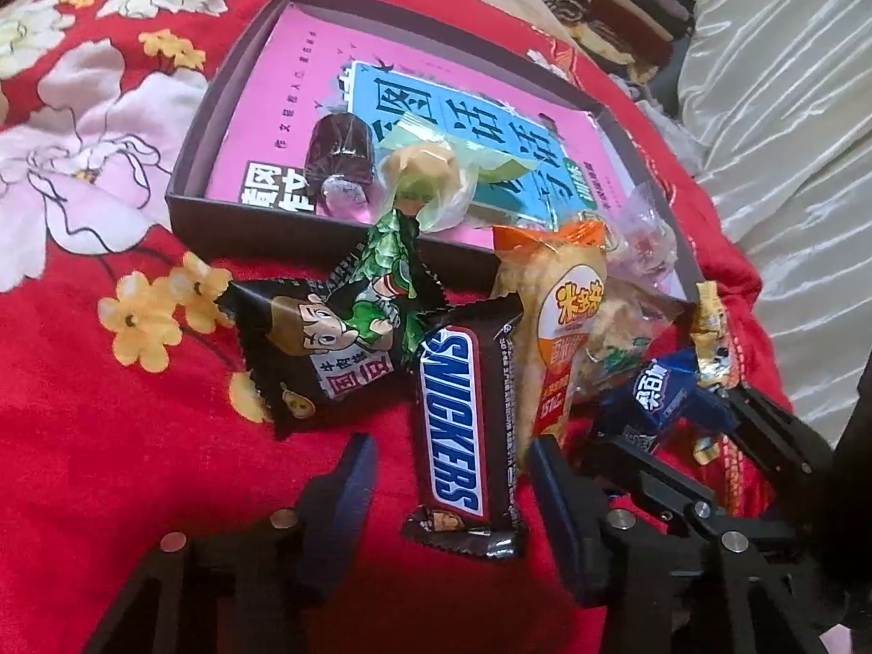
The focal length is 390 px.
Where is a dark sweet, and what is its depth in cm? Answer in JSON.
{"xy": [466, 473], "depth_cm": 11.2}
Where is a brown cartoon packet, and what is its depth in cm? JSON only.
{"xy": [314, 340], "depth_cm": 9.2}
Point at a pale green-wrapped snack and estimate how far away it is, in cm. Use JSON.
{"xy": [431, 168], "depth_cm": 14.0}
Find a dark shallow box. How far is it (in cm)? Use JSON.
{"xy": [215, 228], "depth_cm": 9.4}
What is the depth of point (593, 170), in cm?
28.2
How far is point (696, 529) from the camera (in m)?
0.11
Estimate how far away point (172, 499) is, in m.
0.08
